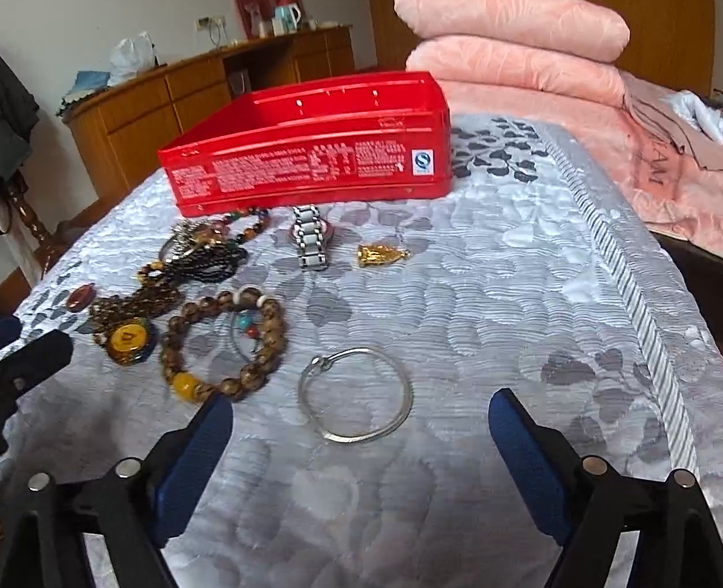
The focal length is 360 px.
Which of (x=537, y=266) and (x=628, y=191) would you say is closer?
(x=537, y=266)

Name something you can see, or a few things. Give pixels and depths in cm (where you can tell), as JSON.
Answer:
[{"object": "silver bangle", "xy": [409, 394]}, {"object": "watch", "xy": [312, 242], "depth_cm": 21.9}, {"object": "gold pendant", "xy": [381, 255], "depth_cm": 21.1}]

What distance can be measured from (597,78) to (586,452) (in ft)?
3.207

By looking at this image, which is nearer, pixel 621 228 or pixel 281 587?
pixel 281 587

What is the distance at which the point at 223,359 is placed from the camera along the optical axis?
171 millimetres

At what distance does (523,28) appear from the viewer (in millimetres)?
651

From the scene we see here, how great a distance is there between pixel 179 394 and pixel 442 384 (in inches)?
4.83

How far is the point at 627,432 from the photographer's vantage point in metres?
0.109

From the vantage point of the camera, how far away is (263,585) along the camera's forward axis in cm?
8.8

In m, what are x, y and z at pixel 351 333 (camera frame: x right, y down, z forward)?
(-0.005, 0.020, 0.175)

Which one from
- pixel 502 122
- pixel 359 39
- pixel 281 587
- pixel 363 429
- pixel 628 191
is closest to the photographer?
pixel 281 587

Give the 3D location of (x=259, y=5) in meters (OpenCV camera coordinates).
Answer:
(-0.782, -2.213, 1.994)

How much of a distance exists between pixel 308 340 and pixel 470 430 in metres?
0.088

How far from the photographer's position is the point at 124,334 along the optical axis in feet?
0.601

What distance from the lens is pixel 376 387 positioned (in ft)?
0.491

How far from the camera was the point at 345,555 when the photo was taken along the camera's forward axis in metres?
0.097

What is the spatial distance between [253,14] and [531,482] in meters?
3.000

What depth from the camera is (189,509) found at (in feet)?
0.223
